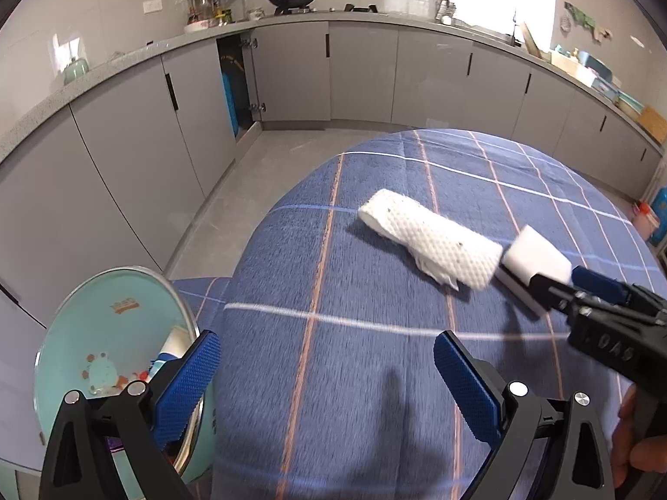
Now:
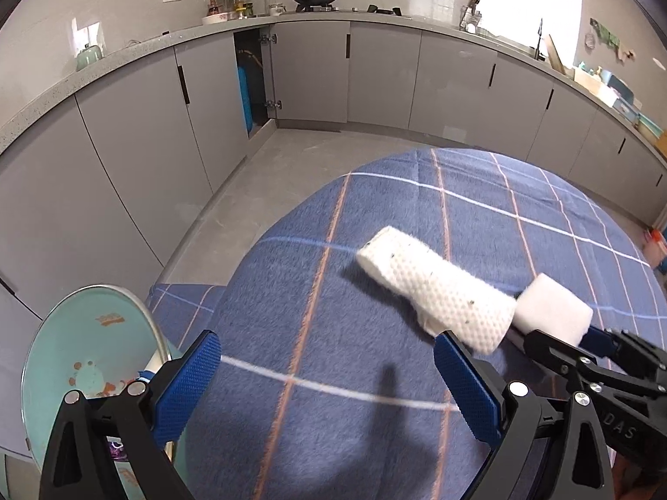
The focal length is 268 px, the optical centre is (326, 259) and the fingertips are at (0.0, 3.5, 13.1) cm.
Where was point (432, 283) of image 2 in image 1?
[425, 229]
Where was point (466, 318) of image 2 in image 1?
[457, 258]
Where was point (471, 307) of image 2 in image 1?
[460, 248]
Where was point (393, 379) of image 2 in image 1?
[402, 312]
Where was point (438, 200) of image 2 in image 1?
[424, 169]
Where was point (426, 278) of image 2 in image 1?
[419, 226]
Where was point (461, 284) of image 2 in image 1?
[449, 230]
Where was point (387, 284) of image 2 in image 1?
[387, 234]
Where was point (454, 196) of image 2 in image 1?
[437, 166]
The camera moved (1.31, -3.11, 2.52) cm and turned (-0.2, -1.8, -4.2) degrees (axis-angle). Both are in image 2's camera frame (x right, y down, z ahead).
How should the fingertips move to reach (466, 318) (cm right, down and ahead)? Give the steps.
In image 1: (457, 258)
Lens distortion: too large to triangulate
Depth: about 13.4 cm
Right of the camera: about 7.9 cm
Down from the camera: about 3.4 cm
From the fingertips = (right, down, depth) - fingertips = (7.9, 3.4, 13.4) - (0.0, 3.5, 13.1) = (7.9, -0.1, 0.3) cm
Between the fingers? no
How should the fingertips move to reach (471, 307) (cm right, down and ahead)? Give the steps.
In image 1: (460, 248)
Lens distortion: too large to triangulate
Depth: about 13.6 cm
Right of the camera: about 8.4 cm
Down from the camera: about 2.8 cm
From the fingertips = (right, down, depth) - fingertips = (8.4, 2.8, 13.6) - (0.0, 3.5, 13.1) = (8.4, -0.7, 0.5) cm
Between the fingers? no
